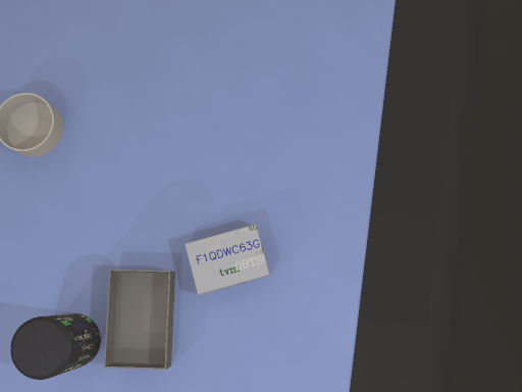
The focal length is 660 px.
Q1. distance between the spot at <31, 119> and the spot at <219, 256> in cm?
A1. 31 centimeters

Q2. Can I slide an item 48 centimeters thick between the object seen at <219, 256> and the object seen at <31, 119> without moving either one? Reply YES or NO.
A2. NO

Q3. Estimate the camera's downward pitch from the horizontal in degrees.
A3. 81 degrees

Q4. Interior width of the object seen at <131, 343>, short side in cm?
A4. 7 centimeters

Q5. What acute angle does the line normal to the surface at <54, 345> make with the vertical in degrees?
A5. 0 degrees

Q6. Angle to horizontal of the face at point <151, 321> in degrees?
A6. 0 degrees

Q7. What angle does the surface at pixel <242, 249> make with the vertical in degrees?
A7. 90 degrees

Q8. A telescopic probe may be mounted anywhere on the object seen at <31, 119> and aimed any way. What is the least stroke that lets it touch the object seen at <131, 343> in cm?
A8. 18 centimeters

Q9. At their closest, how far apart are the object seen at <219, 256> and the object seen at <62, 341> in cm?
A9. 13 centimeters

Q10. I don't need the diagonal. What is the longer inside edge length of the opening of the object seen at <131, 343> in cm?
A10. 11 centimeters

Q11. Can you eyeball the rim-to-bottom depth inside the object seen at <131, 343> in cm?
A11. 4 centimeters

